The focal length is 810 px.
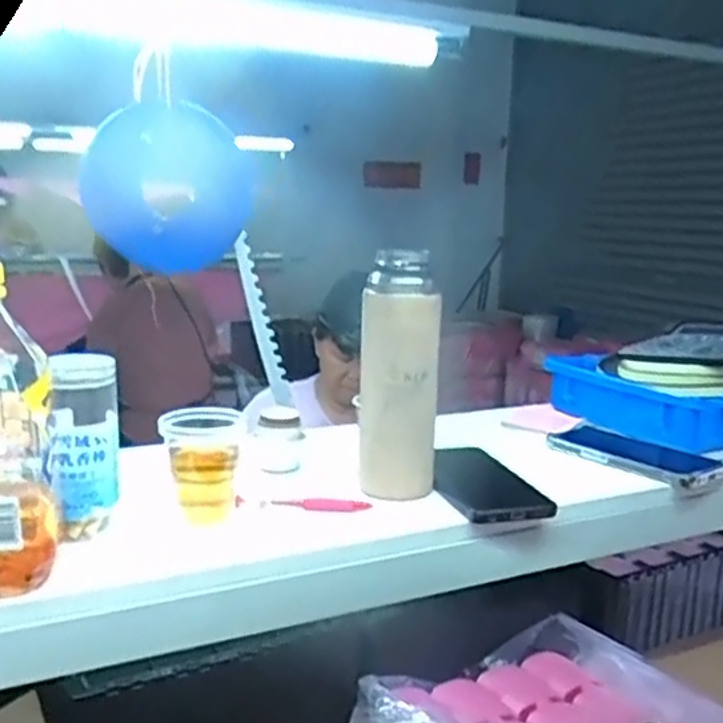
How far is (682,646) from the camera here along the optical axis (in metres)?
1.40

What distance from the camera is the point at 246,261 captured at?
3.573ft

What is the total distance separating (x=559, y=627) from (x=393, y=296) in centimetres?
77.2

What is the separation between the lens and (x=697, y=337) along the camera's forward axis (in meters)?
0.98

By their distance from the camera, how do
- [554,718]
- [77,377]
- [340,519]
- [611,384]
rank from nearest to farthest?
[77,377]
[340,519]
[611,384]
[554,718]

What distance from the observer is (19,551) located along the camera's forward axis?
19.39 inches

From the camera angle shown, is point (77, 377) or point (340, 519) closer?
point (77, 377)

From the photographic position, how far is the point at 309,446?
77.7 centimetres

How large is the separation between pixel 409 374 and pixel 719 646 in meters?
1.03

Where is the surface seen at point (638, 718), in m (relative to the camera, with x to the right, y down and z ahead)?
(0.362, 0.466, 1.053)

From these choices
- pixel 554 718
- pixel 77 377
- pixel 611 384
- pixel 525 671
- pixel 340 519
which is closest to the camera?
pixel 77 377

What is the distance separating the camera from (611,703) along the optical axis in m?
1.06

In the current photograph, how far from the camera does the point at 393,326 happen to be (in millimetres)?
658

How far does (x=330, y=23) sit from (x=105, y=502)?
1.15 m

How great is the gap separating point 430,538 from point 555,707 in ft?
1.92

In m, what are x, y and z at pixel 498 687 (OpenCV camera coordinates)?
(0.193, 0.460, 1.133)

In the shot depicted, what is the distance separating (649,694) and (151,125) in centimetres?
98.5

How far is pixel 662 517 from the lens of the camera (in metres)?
0.76

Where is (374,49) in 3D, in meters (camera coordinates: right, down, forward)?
(0.023, -0.543, 1.423)

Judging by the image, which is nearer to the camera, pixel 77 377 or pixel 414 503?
pixel 77 377

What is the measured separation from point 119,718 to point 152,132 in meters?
0.78

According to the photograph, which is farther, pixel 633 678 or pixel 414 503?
pixel 633 678

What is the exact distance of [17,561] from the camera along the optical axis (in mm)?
494
